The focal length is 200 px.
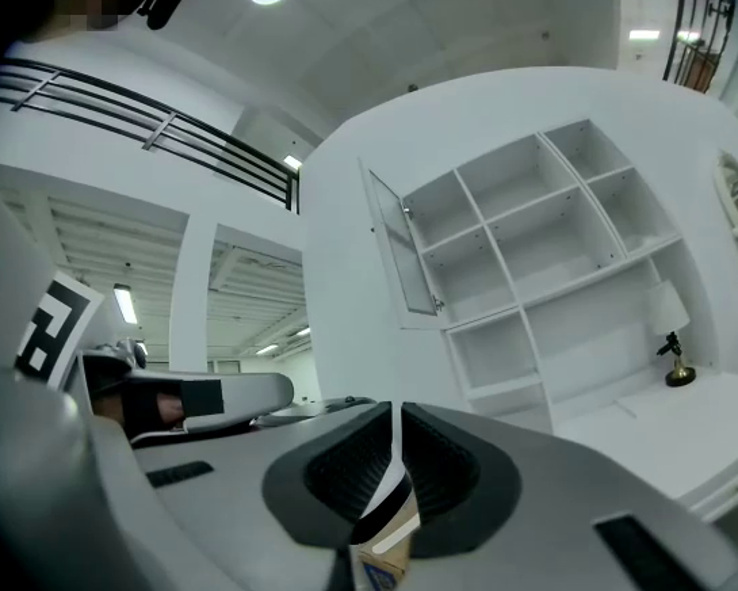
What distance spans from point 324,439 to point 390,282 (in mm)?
459

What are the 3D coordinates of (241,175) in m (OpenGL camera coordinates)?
(-1.497, 1.379, -2.053)

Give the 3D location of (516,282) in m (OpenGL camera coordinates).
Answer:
(0.640, 0.063, -0.757)

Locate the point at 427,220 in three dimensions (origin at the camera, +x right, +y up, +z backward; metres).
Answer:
(0.315, 0.422, -1.075)

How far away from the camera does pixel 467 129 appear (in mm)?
1038

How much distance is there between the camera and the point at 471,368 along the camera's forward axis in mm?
815

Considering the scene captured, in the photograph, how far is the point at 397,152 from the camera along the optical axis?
1.382 meters

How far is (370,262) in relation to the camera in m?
1.350

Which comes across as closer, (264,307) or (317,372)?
(317,372)

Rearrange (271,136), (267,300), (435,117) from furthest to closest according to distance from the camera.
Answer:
(271,136) → (267,300) → (435,117)

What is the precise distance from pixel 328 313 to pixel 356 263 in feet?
1.440

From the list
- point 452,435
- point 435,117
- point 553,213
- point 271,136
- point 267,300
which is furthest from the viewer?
point 271,136

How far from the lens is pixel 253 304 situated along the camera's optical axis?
132.87 inches

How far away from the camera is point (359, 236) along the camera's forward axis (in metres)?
1.462

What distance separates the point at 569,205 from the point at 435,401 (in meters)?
1.096

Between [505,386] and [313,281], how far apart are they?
1.564 meters

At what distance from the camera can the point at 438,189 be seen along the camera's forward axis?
0.880m

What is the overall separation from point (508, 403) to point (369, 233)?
4.239ft

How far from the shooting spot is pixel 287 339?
17.410ft

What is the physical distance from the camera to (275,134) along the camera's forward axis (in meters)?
4.064

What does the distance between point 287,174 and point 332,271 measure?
6.102 ft

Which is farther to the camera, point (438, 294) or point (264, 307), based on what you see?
point (264, 307)

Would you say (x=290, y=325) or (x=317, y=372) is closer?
(x=317, y=372)
